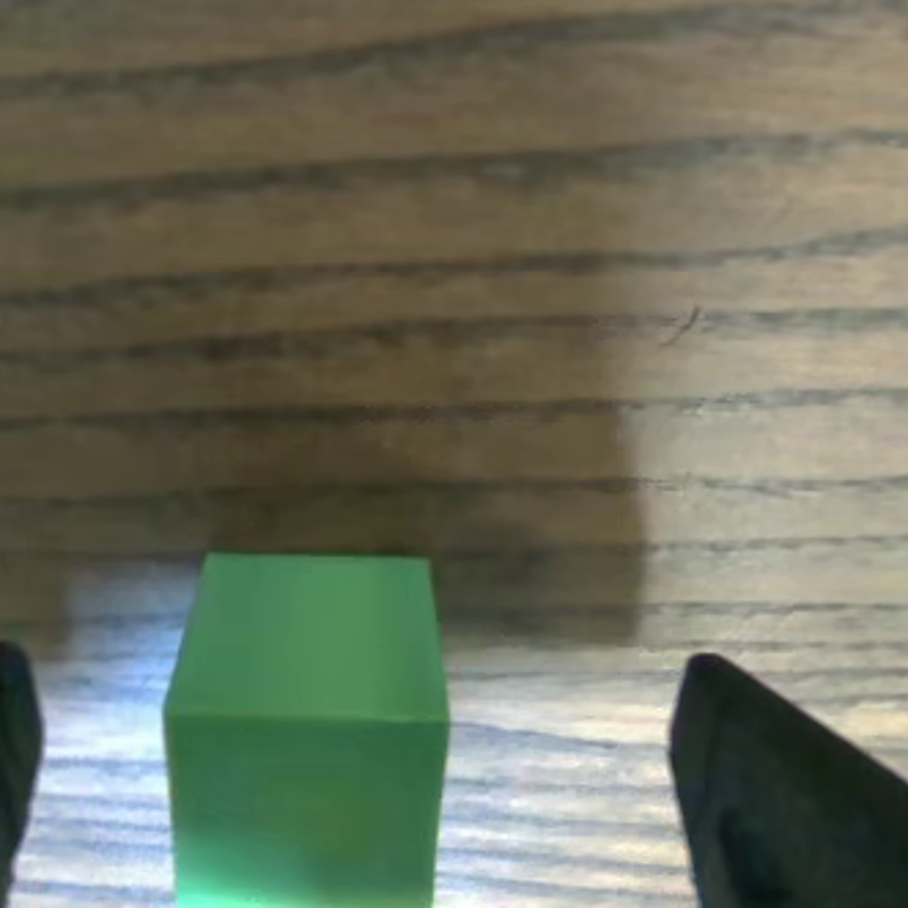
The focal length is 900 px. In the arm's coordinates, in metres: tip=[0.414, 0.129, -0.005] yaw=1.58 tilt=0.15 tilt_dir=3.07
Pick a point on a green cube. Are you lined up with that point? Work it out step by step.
Green cube: at (308, 703)
Going straight down, the gripper lands at: (352, 699)
Gap right in the picture ~ -0.004 m
Gap up in the picture ~ 0.009 m
Picture right, in the arm's axes = (cos(yaw), sin(yaw)) = (cos(1.58), sin(1.58)) = (-0.009, 1.000)
Picture up, in the arm's axes = (-sin(yaw), cos(yaw)) = (-1.000, -0.009)
Move = gap right * picture right + gap up * picture up = -0.004 * (-0.009, 1.000) + 0.009 * (-1.000, -0.009) = (-0.009, -0.004) m
New position = tip + move = (0.414, 0.129) + (-0.009, -0.004) = (0.405, 0.125) m
Length of the move = sqrt((-0.009)**2 + (-0.004)**2) = 0.010 m
Lined up (within 0.02 m)? 0.010 < 0.02, so yes
